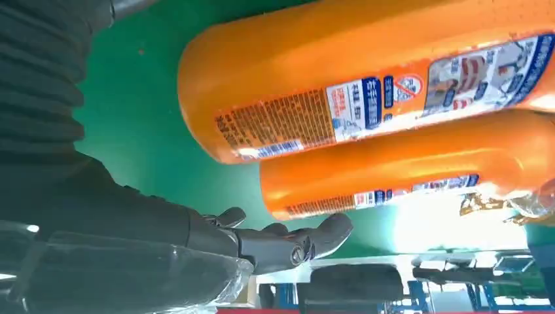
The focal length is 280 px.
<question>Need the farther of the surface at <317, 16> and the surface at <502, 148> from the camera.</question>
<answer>Farther: the surface at <502, 148></answer>
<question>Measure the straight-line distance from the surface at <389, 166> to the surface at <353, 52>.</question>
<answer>I get 10.4 centimetres.</answer>
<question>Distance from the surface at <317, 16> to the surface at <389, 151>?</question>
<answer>approx 11.4 centimetres</answer>
